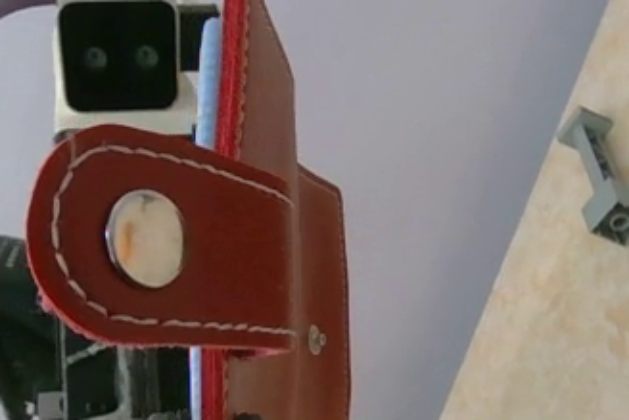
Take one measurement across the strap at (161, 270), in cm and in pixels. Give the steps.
Physical size ≈ 2.8 cm
Edge pixels: (158, 343), (168, 136)
Size in pixels = √((168 - 158)² + (343 - 136)²) = 207 px
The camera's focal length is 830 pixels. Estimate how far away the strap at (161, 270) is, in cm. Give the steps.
Distance = focal length × physical size / size in pixels = 830 × 2.8 / 207 = 11.2 cm
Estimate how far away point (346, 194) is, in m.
0.800
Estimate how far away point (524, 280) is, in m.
0.720
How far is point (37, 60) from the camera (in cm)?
74.2
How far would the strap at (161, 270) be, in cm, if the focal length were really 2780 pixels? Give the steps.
Distance = focal length × physical size / size in pixels = 2780 × 2.8 / 207 = 37.6 cm
